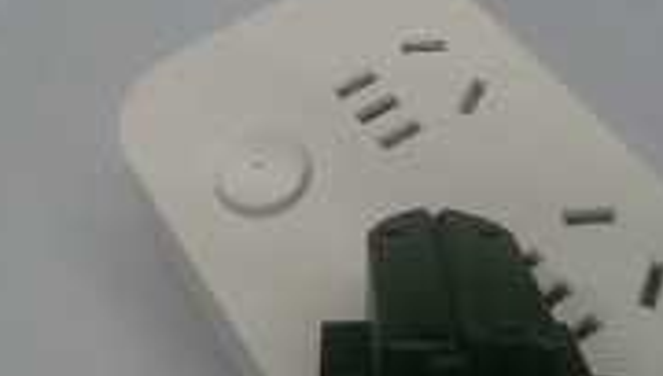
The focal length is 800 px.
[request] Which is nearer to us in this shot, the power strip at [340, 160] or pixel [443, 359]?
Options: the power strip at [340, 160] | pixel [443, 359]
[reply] pixel [443, 359]
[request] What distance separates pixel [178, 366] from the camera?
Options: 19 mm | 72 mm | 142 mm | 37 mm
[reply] 142 mm
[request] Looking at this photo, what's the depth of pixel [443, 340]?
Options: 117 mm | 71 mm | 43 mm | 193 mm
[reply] 71 mm
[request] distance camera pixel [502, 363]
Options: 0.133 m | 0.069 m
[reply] 0.069 m
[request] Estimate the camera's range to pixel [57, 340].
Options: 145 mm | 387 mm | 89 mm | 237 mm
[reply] 145 mm
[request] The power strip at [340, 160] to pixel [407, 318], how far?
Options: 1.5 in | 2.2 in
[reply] 2.2 in
